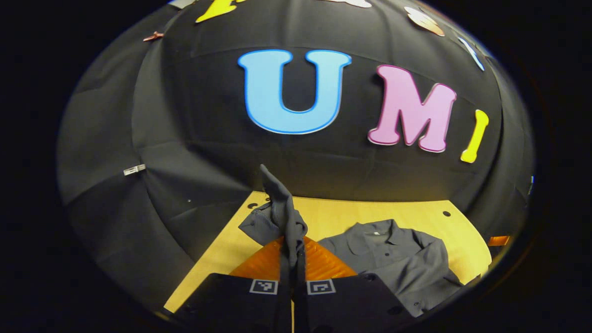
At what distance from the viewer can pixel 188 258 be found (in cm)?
55.8

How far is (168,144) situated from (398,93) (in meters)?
0.88

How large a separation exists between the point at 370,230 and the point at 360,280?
50.2 cm

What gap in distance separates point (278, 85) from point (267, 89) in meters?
0.04

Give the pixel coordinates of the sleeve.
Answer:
[279, 208]

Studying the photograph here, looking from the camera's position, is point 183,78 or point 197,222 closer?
point 183,78

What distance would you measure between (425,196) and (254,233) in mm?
802

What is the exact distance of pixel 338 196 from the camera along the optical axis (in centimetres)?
63.9

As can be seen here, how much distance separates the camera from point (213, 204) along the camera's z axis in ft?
2.16

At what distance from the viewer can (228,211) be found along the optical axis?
2.301ft

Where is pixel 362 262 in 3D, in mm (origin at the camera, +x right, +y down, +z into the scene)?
(184, 298, 335)

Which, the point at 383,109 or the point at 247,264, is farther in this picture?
the point at 383,109

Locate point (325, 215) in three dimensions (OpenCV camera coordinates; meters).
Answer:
(0.112, 0.212, 0.573)

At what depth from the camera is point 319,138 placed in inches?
19.84

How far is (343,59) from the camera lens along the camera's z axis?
363mm

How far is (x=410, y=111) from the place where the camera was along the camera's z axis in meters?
0.40

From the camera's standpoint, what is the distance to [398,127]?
1.450 feet
